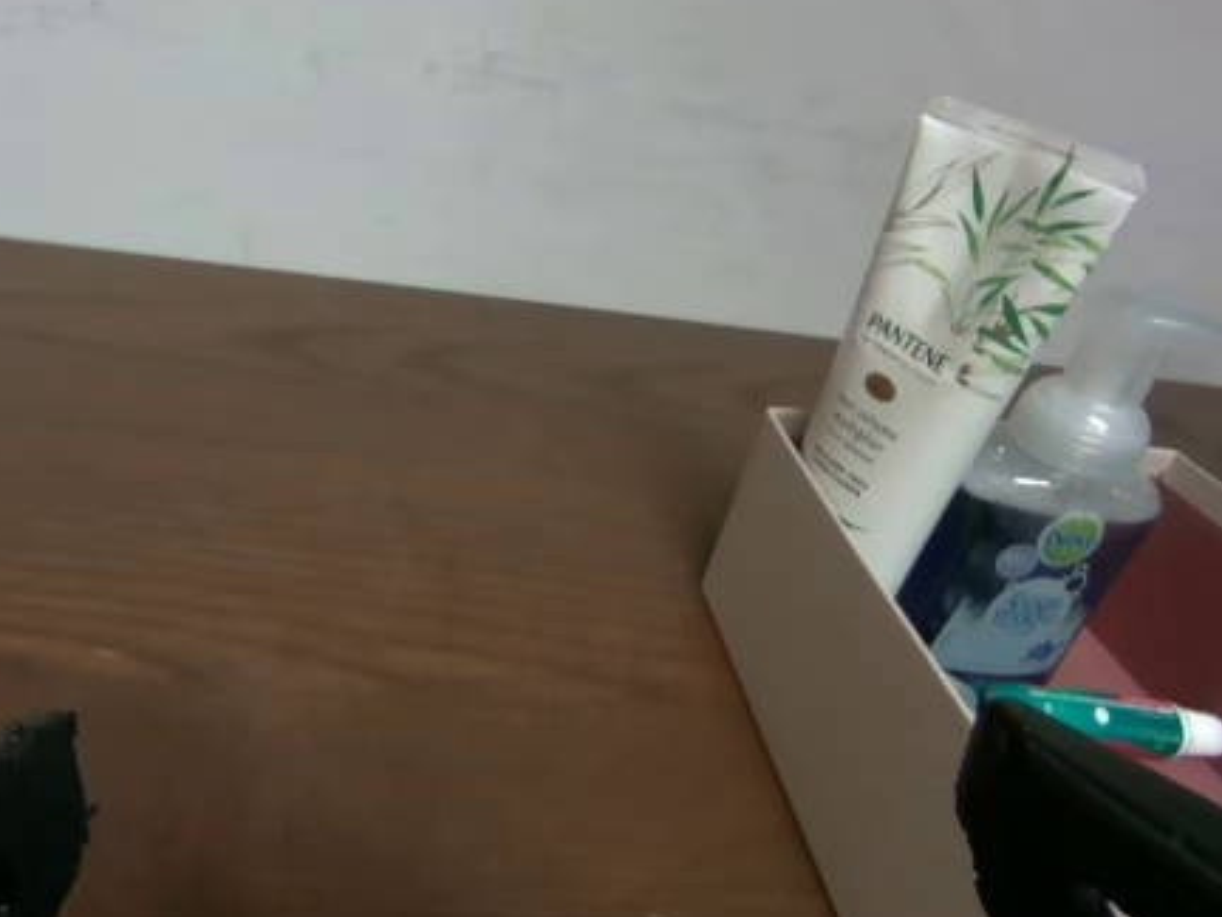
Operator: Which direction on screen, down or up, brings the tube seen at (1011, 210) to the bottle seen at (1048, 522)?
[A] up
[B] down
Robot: [B] down
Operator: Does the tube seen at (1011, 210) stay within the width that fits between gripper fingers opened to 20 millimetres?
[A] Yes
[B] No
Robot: [B] No
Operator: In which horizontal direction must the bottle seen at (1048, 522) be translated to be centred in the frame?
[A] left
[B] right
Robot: [A] left
